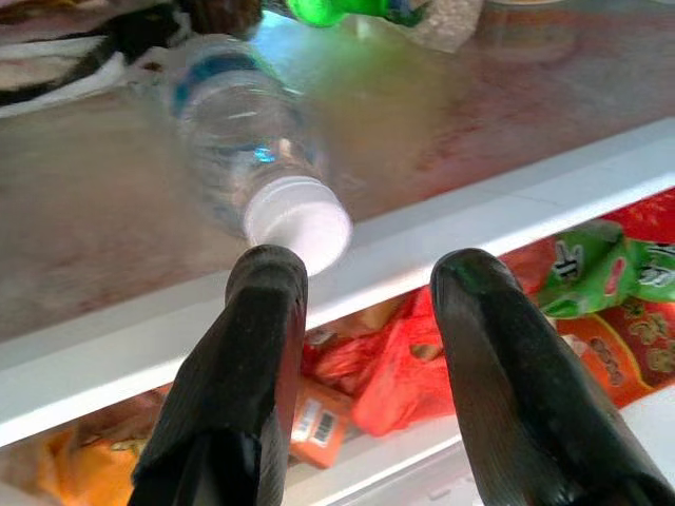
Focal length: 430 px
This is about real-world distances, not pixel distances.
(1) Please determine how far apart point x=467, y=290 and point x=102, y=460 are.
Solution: Approximately 23.9 centimeters.
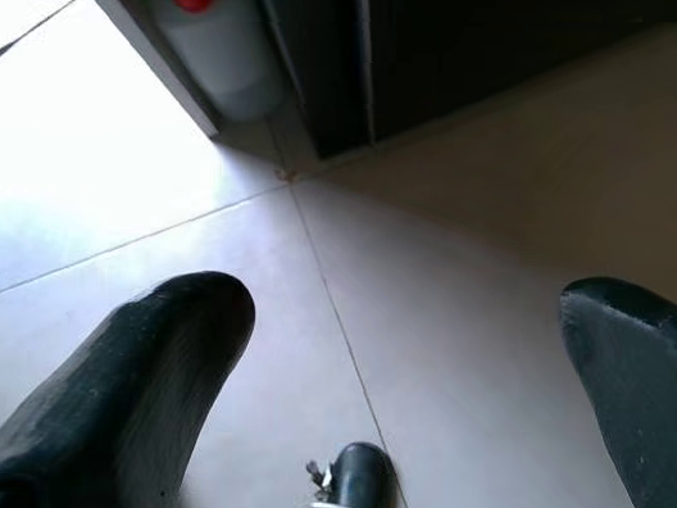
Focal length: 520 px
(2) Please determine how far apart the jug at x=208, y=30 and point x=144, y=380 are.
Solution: Approximately 53.5 centimeters.
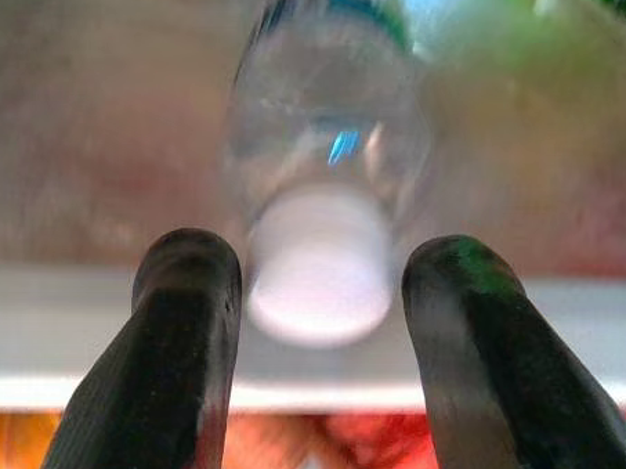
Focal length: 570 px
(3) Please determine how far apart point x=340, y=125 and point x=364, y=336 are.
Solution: Approximately 4.9 centimeters.
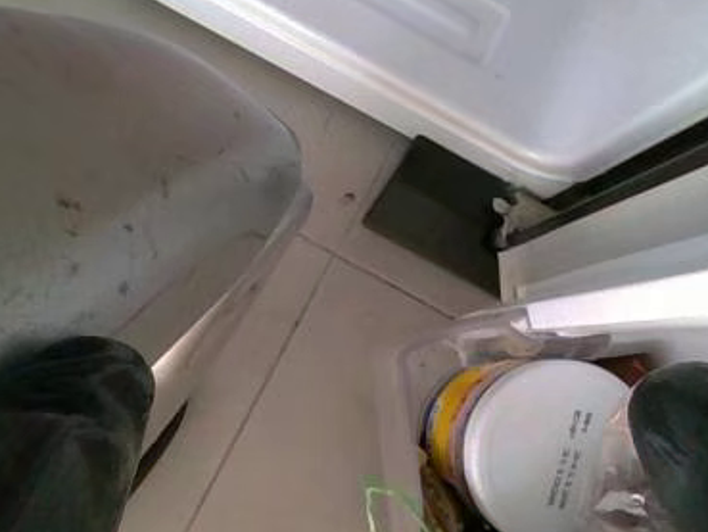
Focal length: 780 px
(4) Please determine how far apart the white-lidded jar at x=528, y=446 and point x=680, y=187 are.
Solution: Approximately 12.1 centimeters.
